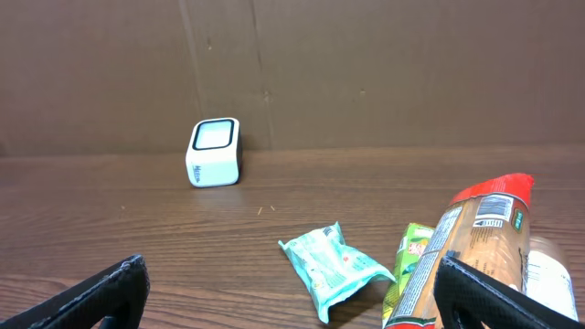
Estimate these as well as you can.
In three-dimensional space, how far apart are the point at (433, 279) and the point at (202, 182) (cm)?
About 40.0 cm, straight-line.
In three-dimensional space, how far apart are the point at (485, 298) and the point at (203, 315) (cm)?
About 28.3 cm, straight-line.
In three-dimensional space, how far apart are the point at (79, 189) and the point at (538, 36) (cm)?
About 85.7 cm, straight-line.
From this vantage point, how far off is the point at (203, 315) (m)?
That's 0.291 m.
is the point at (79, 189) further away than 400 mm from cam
yes
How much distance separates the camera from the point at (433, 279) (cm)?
Approximately 21.7 cm.
